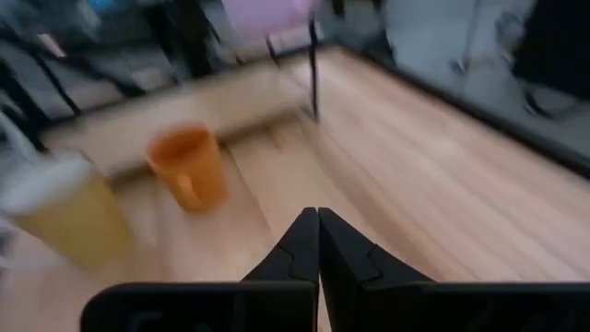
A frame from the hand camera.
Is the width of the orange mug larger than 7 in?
No.
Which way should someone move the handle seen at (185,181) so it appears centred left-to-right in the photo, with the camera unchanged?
Right.
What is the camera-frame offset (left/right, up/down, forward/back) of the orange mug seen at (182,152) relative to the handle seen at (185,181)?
Left 1.1 in, up 1.5 in, forward 2.7 in.
